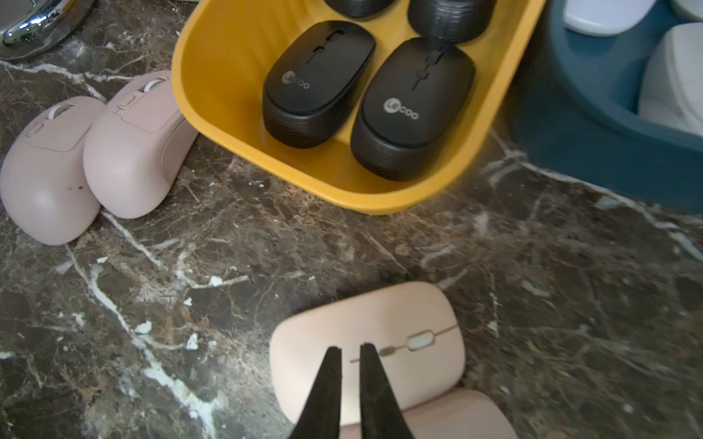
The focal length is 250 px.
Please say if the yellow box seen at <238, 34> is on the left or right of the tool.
To grasp the yellow box seen at <238, 34>, the jaws have to slide left.

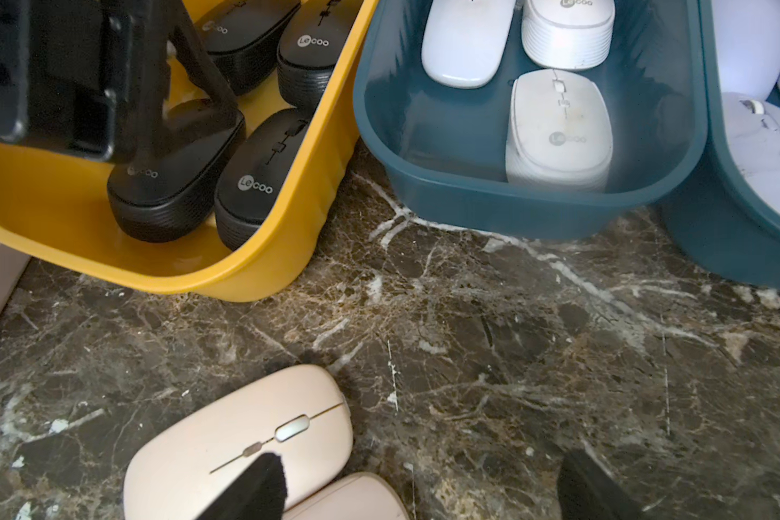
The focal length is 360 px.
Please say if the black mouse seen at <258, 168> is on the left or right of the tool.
To grasp the black mouse seen at <258, 168>, the jaws have to slide left.

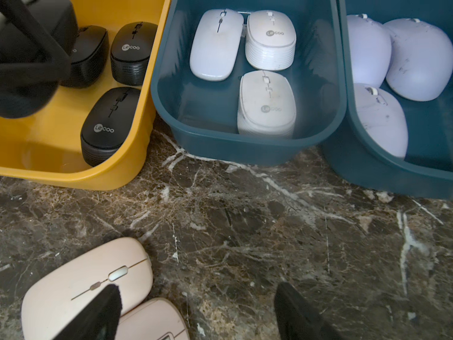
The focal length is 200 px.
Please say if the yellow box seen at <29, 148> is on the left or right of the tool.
To grasp the yellow box seen at <29, 148>, the jaws have to slide left.

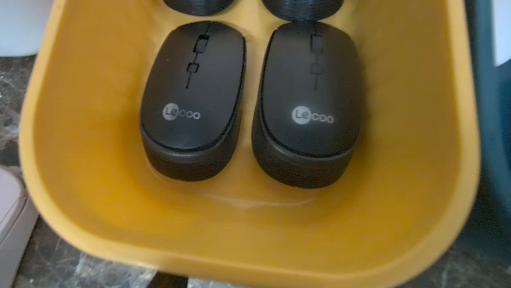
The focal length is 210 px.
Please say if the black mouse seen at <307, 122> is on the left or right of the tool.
To grasp the black mouse seen at <307, 122>, the jaws have to slide right.

